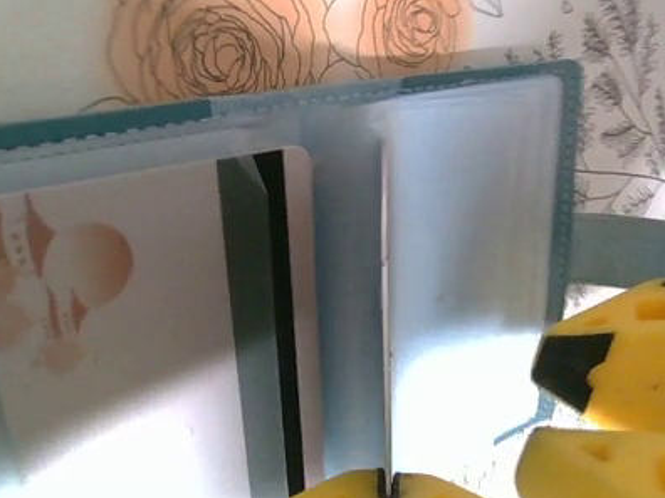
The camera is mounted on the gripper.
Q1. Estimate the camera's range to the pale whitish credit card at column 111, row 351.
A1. ~10.1 centimetres.

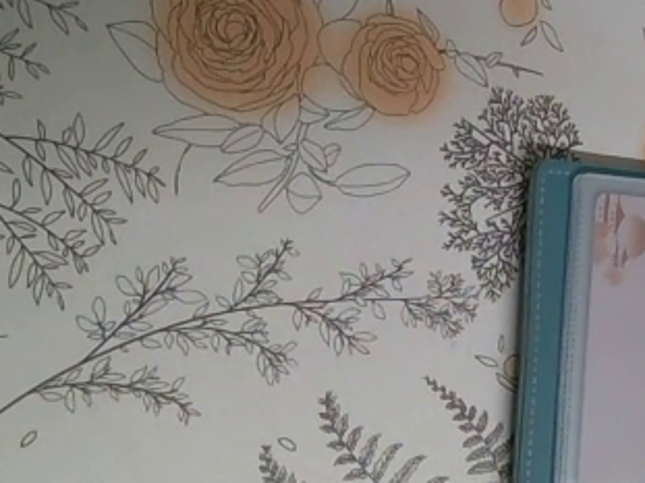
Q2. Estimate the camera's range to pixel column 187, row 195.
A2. ~19.6 centimetres.

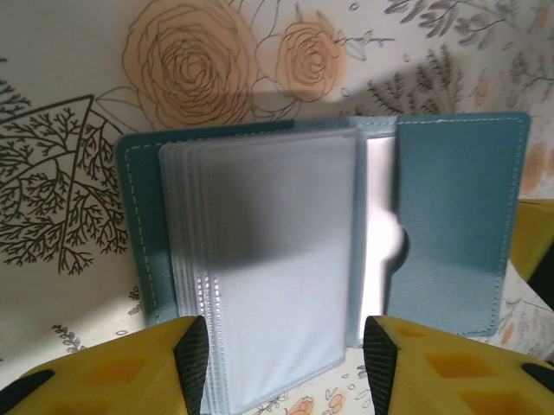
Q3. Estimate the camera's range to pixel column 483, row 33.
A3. ~17.0 centimetres.

